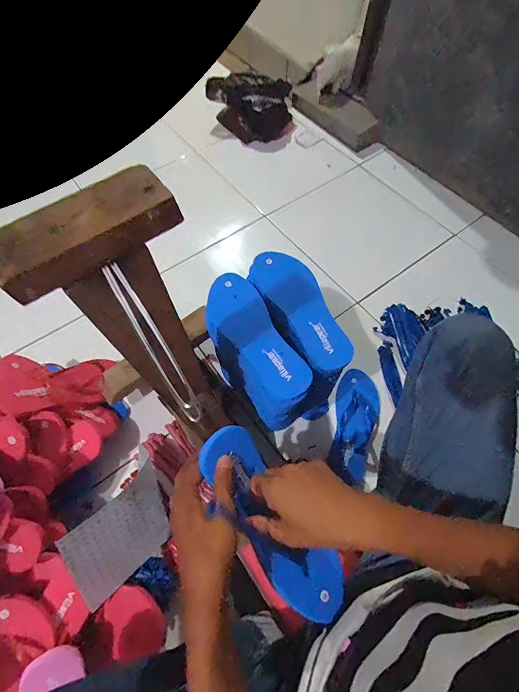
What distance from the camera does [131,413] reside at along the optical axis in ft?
2.391

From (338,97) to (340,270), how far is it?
0.569 m

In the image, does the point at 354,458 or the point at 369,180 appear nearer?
the point at 354,458

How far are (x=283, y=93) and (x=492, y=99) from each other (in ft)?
2.282

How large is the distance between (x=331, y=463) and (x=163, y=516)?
13.11 inches

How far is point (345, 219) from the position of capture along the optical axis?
1195mm

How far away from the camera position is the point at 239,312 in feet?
1.849

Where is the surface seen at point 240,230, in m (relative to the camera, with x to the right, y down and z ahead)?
(-0.061, -0.369, 1.071)

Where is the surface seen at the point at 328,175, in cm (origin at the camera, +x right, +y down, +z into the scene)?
(22.8, -56.6, 110.9)

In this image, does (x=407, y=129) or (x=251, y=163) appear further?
(x=251, y=163)

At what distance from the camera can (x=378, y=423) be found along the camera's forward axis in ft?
2.272

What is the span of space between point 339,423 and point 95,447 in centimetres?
48.1

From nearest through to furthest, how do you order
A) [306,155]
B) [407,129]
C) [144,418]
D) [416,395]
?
[416,395], [144,418], [407,129], [306,155]

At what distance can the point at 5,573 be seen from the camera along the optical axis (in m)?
0.467

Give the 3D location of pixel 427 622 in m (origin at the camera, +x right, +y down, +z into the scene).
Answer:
(0.129, 0.213, 0.258)

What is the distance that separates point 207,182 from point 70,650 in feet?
3.757

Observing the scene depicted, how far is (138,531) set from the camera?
0.547 metres

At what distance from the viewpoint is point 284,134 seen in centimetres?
111.5

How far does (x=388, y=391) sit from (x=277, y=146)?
0.896 m

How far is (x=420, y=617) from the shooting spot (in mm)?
269

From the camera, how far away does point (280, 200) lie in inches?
46.42

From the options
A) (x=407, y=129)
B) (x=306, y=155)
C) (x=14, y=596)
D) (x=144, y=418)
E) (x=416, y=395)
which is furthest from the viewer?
(x=306, y=155)

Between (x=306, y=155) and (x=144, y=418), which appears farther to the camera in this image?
(x=306, y=155)
